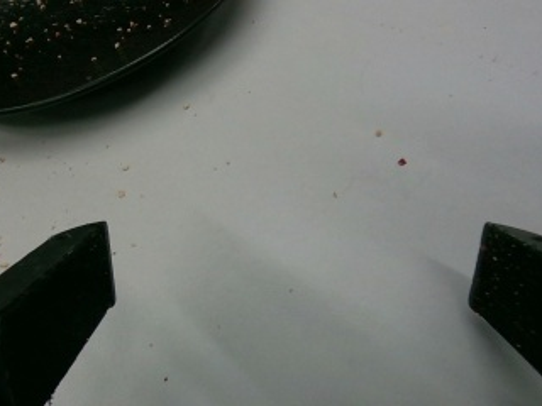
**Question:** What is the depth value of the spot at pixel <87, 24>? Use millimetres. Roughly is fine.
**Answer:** 206

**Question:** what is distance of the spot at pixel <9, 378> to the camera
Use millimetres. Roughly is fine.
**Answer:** 54

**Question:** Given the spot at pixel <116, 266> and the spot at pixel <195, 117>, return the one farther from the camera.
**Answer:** spot at pixel <195, 117>

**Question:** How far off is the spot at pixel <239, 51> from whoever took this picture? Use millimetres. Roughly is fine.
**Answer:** 182

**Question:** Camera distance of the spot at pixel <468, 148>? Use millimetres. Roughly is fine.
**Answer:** 129

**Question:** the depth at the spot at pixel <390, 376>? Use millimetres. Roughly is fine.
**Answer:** 96

